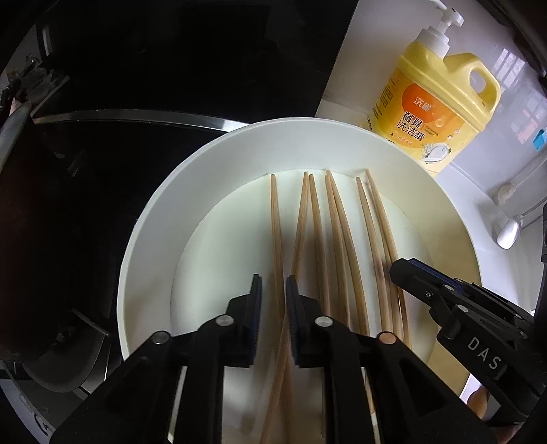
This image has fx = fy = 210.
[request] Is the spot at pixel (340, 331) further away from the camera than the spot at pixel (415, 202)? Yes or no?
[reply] no
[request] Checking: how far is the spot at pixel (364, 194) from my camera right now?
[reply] Maybe 19.8 cm.
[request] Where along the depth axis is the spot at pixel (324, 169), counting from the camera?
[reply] It's 20.0 cm away.
